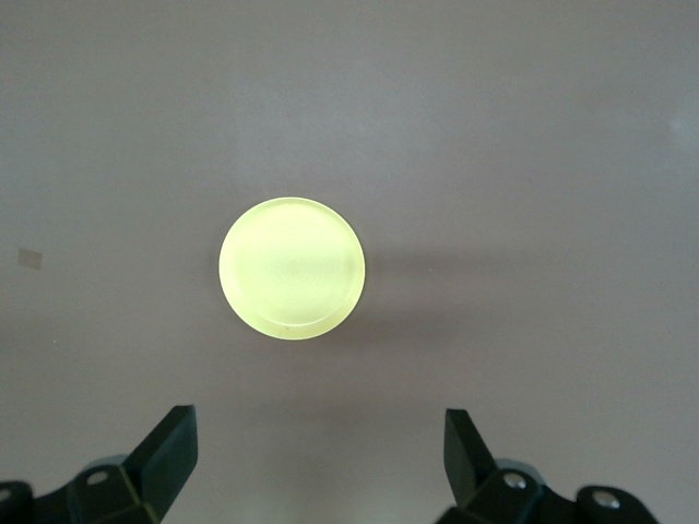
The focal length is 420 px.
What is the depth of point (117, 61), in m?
0.512
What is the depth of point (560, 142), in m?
0.529
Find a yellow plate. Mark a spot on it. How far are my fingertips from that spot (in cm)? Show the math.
Where the fingertips would meet: pixel (324, 417), depth ≈ 16.4 cm
Yellow plate: pixel (292, 257), depth ≈ 55.3 cm
Ahead = object depth - fingertip depth = 55.3 - 16.4 = 38.9 cm
Right of the fingertips ≈ -6.8 cm
Down from the fingertips ≈ -6.8 cm
Total distance = √(ahead² + right² + down²) = √(38.9² + (-6.8)² + (-6.8)²) = 40.1 cm
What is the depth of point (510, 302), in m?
0.565
